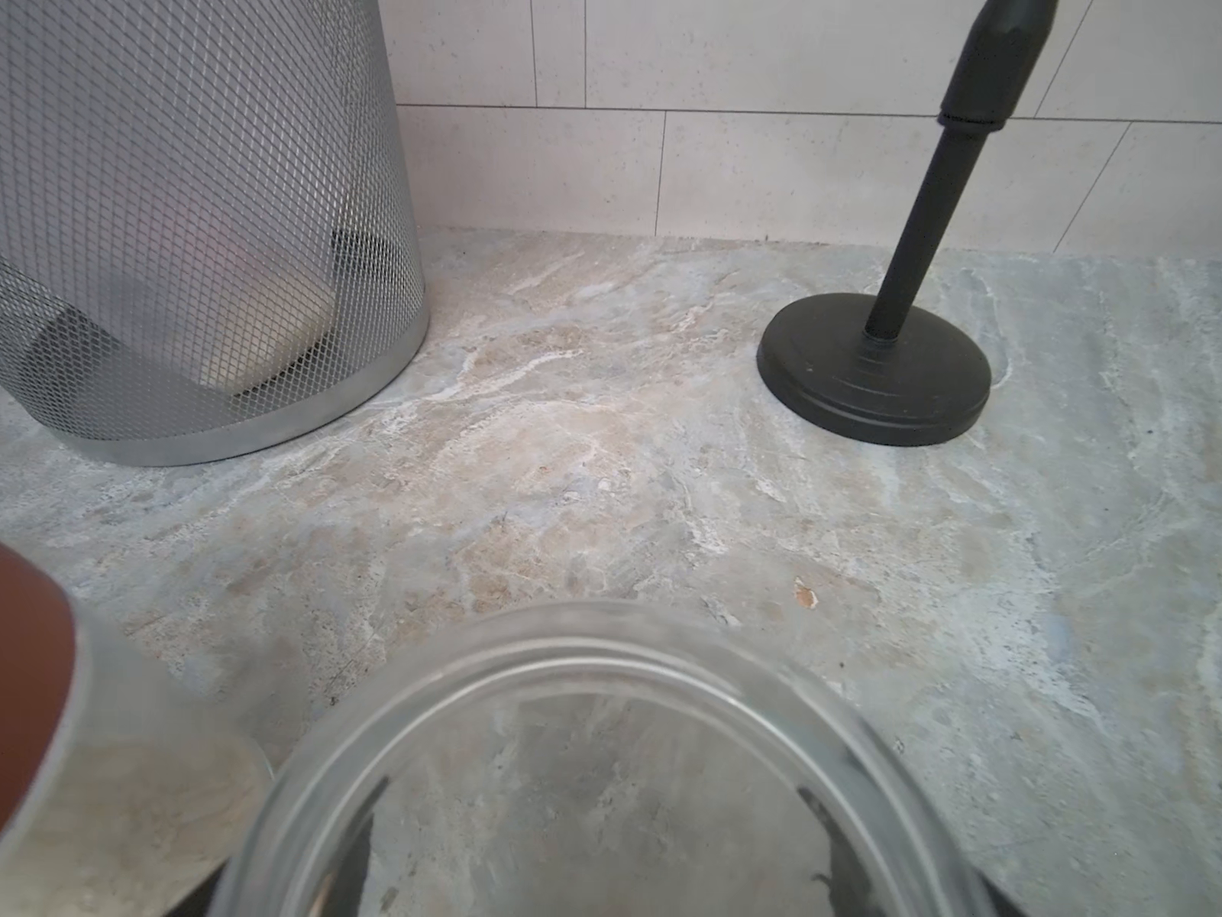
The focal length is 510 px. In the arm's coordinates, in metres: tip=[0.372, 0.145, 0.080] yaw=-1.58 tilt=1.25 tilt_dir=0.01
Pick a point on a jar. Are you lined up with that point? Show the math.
Jar: at (583, 759)
Going straight down, the gripper lands at: (593, 860)
Error right in the image ≈ -0.002 m
Error up in the image ≈ 0.023 m
Image right, in the arm's axes = (cos(yaw), sin(yaw)) = (cos(-1.58), sin(-1.58)) = (-0.009, -1.000)
Image up, in the arm's axes = (-sin(yaw), cos(yaw)) = (1.000, -0.009)
Move = error right × image right + error up × image up = -0.002 × (-0.009, -1.000) + 0.023 × (1.000, -0.009) = (0.023, 0.002) m
Goal = tip + move = (0.372, 0.145) + (0.023, 0.002) = (0.395, 0.147) m
Length of the move = √(0.023² + 0.002²) = 0.023 m
Lined up (within 0.02 m)? 0.023 ≥ 0.02, so no
